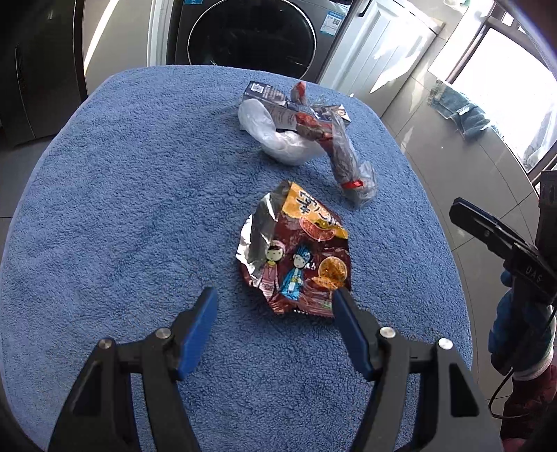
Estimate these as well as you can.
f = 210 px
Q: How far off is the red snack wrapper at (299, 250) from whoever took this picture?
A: about 14.5 cm
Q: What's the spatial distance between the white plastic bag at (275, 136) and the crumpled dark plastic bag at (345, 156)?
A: about 7.0 cm
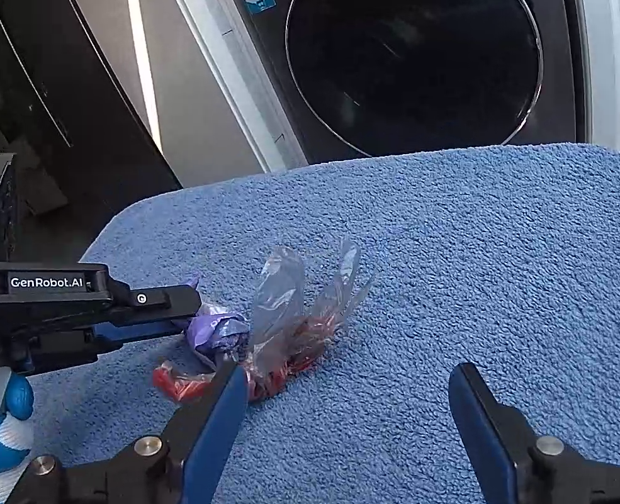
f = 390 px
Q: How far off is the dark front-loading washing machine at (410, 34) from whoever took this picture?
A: about 57.7 cm
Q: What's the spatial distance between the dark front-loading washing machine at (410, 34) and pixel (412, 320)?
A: about 58.0 cm
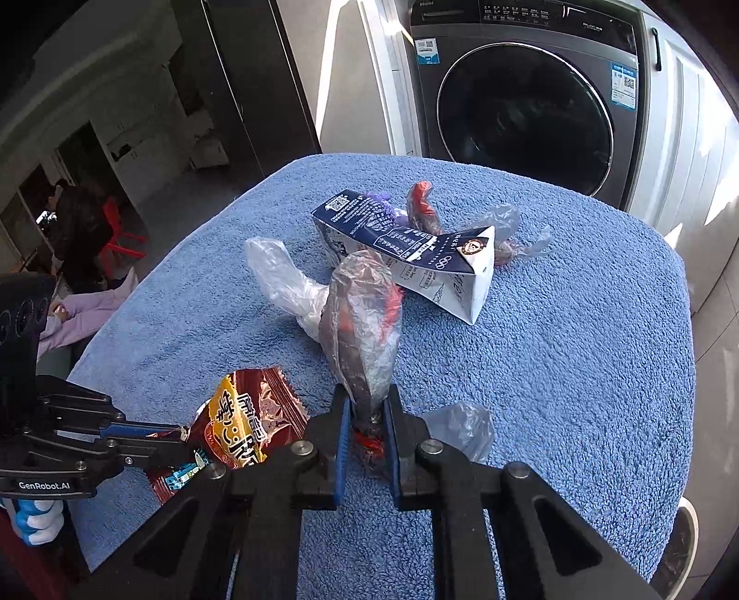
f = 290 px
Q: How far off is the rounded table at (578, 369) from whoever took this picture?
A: about 13.1 cm
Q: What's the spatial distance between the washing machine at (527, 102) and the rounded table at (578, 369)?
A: about 67.3 cm
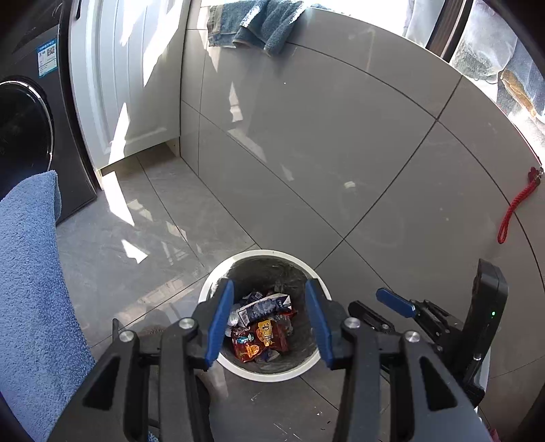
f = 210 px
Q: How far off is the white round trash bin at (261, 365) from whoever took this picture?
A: about 34.5 cm
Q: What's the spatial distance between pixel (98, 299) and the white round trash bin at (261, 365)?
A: about 54.1 cm
